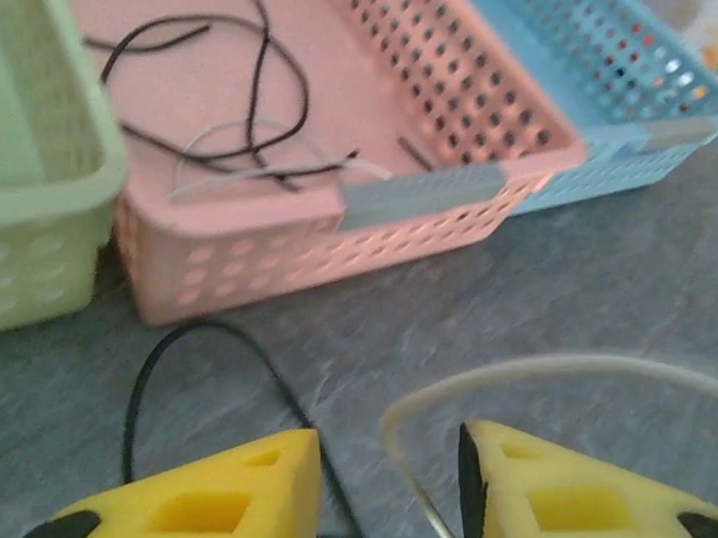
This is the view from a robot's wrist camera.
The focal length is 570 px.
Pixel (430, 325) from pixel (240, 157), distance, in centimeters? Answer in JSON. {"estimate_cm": 13.0}
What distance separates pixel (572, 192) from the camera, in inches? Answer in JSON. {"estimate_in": 14.2}
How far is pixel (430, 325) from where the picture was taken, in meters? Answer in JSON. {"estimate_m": 0.284}
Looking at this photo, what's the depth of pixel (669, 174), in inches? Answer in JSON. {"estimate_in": 18.2}
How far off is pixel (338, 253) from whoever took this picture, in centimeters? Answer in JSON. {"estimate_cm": 24.3}
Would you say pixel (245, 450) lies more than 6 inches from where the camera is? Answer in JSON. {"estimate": false}
